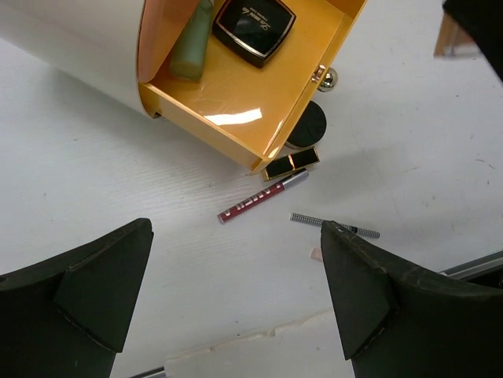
**Question for the scene: gripper goes 300 mm ahead in its facing direction — is the yellow drawer at (x=236, y=102) still beyond it? Reply YES or NO.**
NO

**Are the gripper and the yellow drawer at (x=236, y=102) aligned to within 31 mm? Reply YES or NO.**
NO

